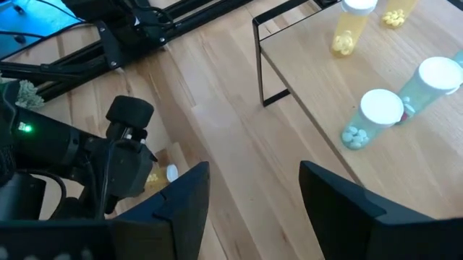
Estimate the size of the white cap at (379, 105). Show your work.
Physical span ~ 2.6 cm
Edge pixels: (364, 95), (399, 119)
Span in the image = sqrt((399 - 364)**2 + (119 - 95)**2) = 42 px
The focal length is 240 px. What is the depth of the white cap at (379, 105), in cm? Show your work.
Depth = focal length * physical span / span in the image = 240 * 2.6 / 42 = 14.9 cm
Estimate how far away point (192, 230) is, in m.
0.075
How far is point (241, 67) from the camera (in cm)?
43.5
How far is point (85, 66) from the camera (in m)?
0.465
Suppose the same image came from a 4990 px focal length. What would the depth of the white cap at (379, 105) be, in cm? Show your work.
Depth = focal length * physical span / span in the image = 4990 * 2.6 / 42 = 308.9 cm
